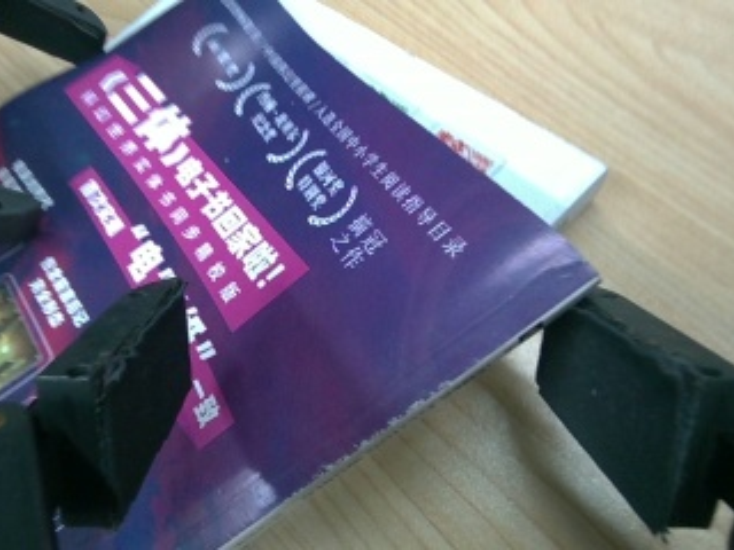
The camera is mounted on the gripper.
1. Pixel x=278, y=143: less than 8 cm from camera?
no
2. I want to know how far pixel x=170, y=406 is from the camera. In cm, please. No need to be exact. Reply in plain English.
From the lens, pixel x=170, y=406 is about 8 cm away.
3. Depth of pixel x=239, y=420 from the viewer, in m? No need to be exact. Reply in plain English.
The range from the camera to pixel x=239, y=420 is 0.09 m.
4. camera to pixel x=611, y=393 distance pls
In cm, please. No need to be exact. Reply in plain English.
In this image, the depth of pixel x=611, y=393 is roughly 8 cm.
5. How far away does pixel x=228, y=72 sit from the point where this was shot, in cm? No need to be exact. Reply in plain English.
Seen from the camera, pixel x=228, y=72 lies at a depth of 17 cm.
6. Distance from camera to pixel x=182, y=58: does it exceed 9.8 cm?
yes
